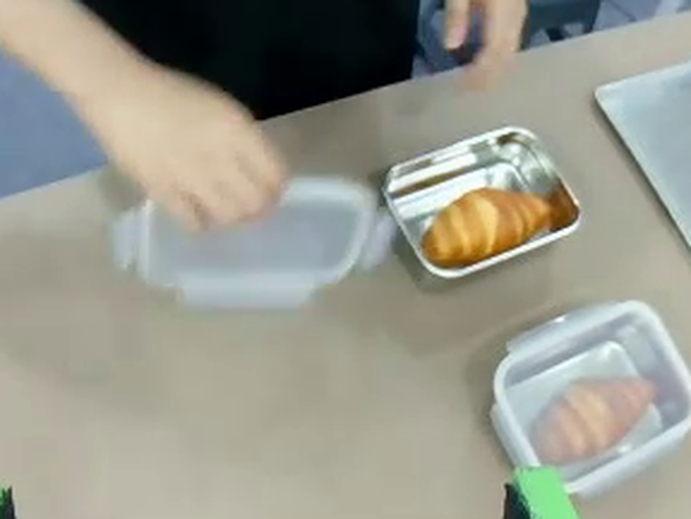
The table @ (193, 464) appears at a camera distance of 72.7 cm.
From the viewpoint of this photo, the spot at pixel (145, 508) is 70.2 cm away.
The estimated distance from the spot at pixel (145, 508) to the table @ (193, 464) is 5.6 cm.
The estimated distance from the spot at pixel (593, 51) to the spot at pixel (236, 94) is 45.3 cm.
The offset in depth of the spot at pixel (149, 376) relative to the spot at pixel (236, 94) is -14.1 cm.
